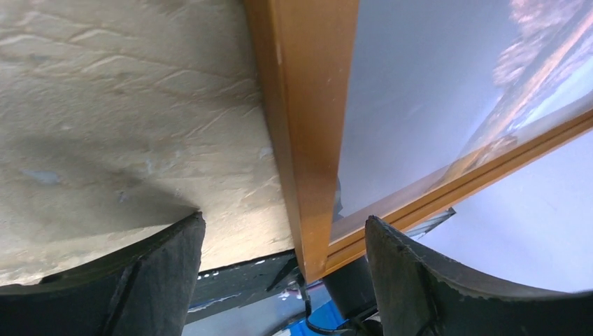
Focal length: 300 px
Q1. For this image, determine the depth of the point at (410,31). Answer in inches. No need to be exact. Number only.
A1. 4

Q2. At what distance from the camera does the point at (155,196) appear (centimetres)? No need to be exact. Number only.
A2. 12

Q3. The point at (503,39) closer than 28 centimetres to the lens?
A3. yes

